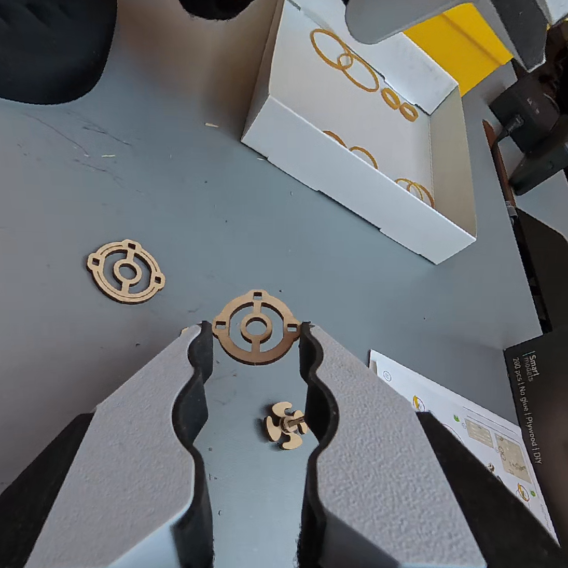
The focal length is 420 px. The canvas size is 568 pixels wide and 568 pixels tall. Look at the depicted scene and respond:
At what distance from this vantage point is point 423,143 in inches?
15.84

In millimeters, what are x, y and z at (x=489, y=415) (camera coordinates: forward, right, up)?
(274, 136, -91)

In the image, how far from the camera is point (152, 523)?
0.062 m

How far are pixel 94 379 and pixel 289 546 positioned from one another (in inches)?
4.13

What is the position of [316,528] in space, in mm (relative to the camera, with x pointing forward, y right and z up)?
(65, 6, -43)

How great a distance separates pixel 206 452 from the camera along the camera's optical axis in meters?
0.160

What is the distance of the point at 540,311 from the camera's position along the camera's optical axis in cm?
39.6

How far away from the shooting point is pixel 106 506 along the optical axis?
0.213 ft

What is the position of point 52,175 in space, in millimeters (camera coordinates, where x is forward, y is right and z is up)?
(186, -100, 43)

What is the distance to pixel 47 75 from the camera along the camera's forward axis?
197 millimetres

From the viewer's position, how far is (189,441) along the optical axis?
0.318 feet

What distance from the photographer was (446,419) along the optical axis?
0.804 ft

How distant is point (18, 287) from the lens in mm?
154
